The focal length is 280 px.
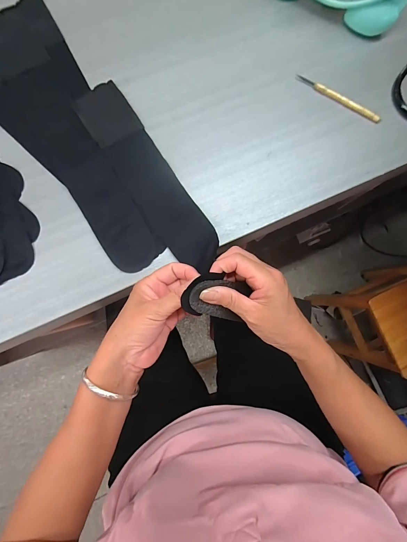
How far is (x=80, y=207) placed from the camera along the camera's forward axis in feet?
1.30

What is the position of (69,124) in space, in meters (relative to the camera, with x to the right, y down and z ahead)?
(-0.193, -0.212, 0.401)

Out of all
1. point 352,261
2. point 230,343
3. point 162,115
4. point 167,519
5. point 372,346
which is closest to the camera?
point 167,519

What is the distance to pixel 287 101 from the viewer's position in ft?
1.40

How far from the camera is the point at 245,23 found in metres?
0.44

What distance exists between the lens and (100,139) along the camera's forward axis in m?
0.40

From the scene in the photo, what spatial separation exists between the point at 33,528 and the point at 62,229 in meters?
0.34

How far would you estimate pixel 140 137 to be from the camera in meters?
0.41

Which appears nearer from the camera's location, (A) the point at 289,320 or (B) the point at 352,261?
(A) the point at 289,320

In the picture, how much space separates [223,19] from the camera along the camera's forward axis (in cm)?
44.4

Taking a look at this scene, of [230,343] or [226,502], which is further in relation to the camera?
[230,343]

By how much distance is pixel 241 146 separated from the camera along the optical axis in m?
0.42

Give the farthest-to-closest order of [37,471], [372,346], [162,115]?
[372,346], [162,115], [37,471]

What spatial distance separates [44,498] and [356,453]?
342 millimetres

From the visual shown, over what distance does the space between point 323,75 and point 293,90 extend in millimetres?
62

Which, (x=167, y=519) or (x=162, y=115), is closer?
(x=167, y=519)

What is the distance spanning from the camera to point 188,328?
111.3 cm

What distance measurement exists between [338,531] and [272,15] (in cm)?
64.4

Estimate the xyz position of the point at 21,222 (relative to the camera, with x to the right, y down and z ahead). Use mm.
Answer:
(-253, -67, 387)

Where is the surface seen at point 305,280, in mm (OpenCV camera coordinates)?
(423, 40, 1147)

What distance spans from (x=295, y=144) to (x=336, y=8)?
0.755 ft

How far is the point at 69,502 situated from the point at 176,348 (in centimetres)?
30.4

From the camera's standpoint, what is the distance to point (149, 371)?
52.6cm
